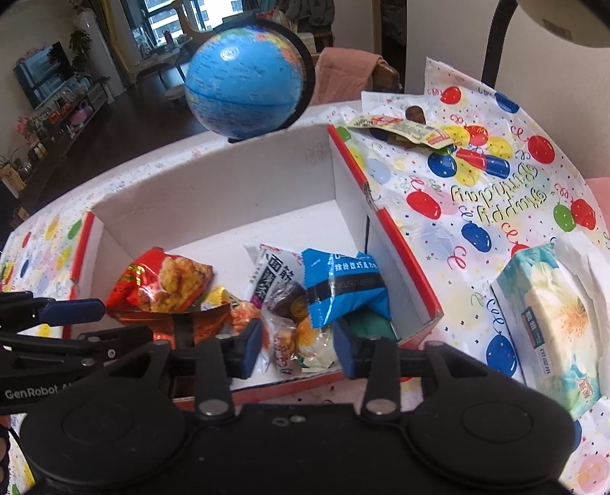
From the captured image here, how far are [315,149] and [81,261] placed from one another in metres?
0.267

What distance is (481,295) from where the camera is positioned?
245 mm

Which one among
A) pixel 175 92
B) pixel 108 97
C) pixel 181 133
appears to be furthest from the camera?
pixel 108 97

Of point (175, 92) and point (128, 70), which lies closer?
point (175, 92)

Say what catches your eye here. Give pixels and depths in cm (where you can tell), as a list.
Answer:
- white cardboard box (228, 182): 29.1 cm
- tissue pack (549, 316)
- blue globe (244, 91): 24.0 cm
- balloon-print cloth (476, 198): 31.2 cm

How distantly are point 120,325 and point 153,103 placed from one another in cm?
332.4

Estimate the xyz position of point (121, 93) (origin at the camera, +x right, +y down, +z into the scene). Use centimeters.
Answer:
(-281.0, -264.7, 327.9)

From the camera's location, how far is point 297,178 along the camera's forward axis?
0.309 metres

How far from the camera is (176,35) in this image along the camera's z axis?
2.884 metres

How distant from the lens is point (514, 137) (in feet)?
0.996

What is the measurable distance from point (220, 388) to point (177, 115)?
282.2 cm

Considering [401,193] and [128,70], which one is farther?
[128,70]

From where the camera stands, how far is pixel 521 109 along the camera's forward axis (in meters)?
0.277

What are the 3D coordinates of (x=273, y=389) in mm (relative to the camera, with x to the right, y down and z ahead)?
(-14, 72, 147)

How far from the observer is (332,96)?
0.659 metres

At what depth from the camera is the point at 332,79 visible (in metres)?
0.629

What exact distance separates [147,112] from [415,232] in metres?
3.191

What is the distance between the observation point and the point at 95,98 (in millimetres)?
2753
